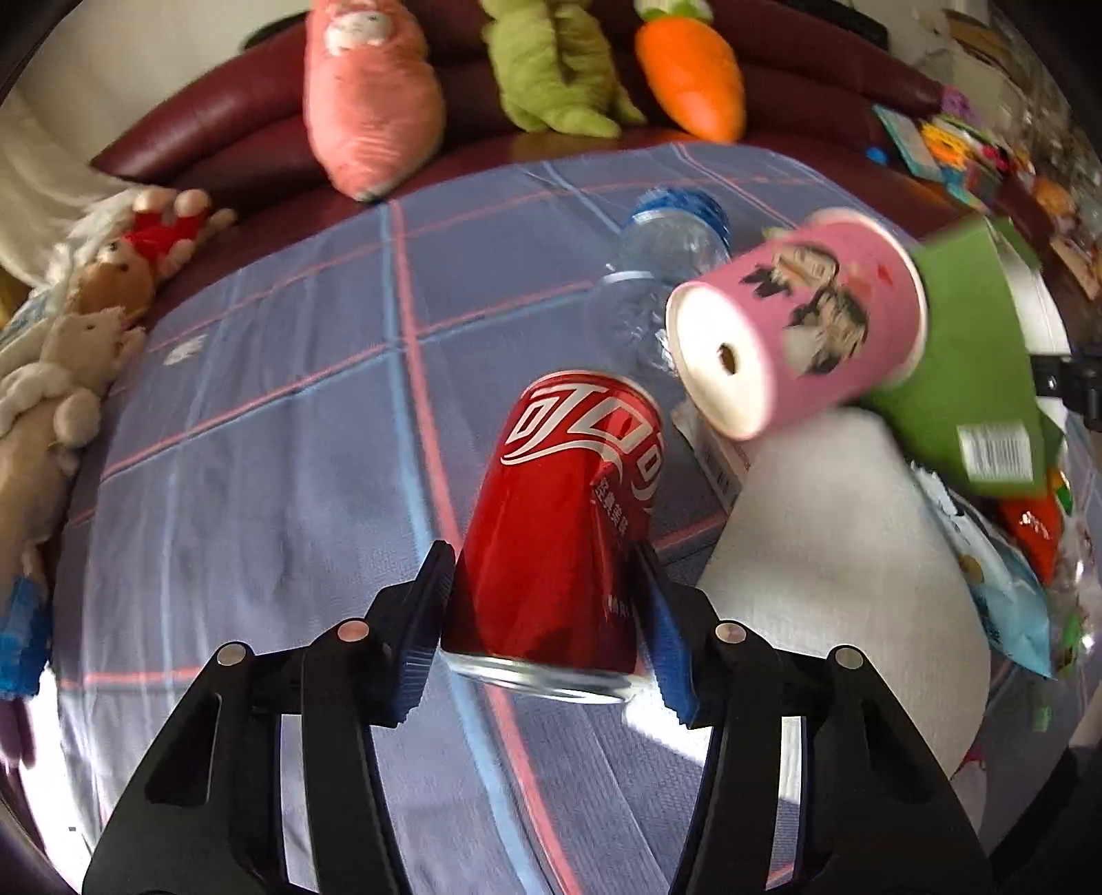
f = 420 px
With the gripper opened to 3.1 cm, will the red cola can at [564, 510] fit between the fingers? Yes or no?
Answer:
No
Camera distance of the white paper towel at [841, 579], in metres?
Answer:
Roughly 0.104 m.
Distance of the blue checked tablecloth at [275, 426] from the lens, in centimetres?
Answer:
I'd estimate 21.7 cm.
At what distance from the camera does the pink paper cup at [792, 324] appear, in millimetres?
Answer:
Its depth is about 101 mm.
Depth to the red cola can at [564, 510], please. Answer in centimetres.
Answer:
10.2 cm from the camera.
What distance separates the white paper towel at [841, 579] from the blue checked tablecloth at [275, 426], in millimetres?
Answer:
Around 281 mm, point to point.
